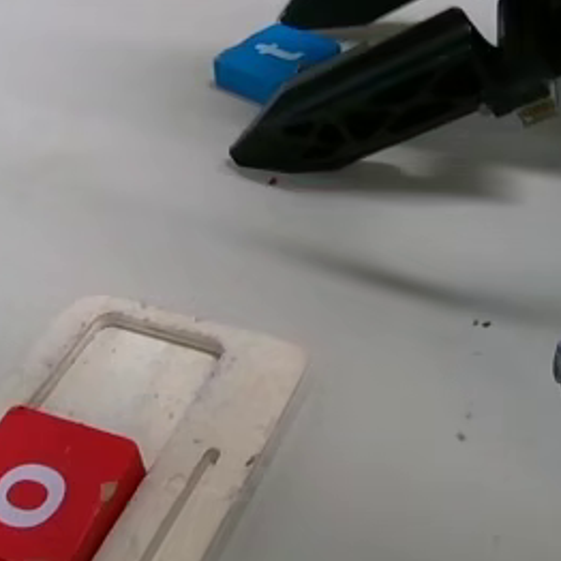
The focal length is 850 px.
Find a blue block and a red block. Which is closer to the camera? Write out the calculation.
Blue block: at (277, 52), depth ≈ 26.6 cm
Red block: at (50, 484), depth ≈ 16.1 cm
Depths: 16.1 < 26.6
Answer: red block
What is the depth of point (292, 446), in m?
0.172
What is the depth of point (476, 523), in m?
0.154
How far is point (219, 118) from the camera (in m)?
0.265
